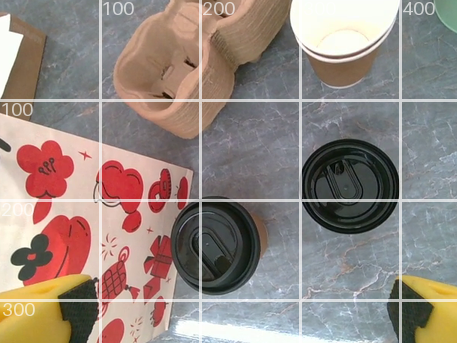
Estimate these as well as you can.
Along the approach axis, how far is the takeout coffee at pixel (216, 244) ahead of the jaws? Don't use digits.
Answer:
six inches
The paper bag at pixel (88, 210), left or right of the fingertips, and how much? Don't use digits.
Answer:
left five inches
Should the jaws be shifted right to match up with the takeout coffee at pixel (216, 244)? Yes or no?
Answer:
no
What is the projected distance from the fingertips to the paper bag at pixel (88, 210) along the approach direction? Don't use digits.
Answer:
five inches
